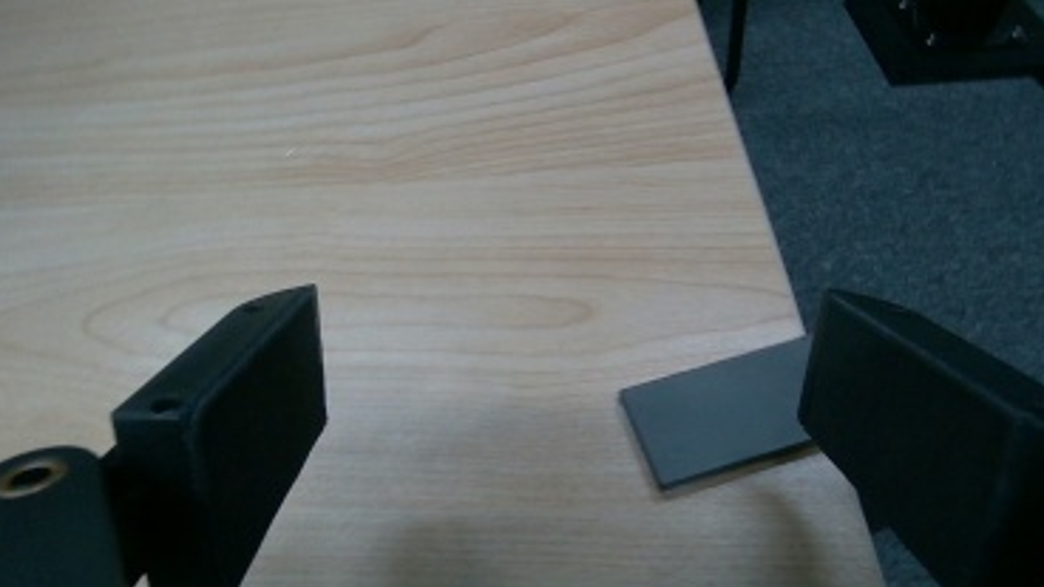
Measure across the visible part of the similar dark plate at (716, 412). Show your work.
Physical size: about 2.1 cm
Edge pixels: (712, 364), (744, 464)
Size in pixels = sqrt((744 - 712)^2 + (464 - 364)^2) = 105 px
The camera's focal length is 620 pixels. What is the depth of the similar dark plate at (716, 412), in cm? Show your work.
Depth = focal length * physical size / size in pixels = 620 * 2.1 / 105 = 12.4 cm
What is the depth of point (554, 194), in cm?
16.4
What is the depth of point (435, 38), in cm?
22.1
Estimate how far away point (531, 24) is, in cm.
22.0
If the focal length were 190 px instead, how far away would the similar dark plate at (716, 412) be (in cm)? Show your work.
Depth = focal length * physical size / size in pixels = 190 * 2.1 / 105 = 3.8 cm
